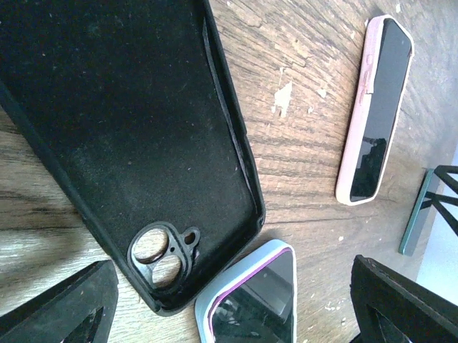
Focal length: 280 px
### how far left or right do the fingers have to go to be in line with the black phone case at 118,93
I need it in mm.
Just about 40 millimetres left.

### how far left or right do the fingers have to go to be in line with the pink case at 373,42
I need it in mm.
Just about 106 millimetres right.

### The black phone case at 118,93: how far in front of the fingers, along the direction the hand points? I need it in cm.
2.9 centimetres along the approach axis.

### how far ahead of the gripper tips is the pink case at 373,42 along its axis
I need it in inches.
Something like 6.3 inches.

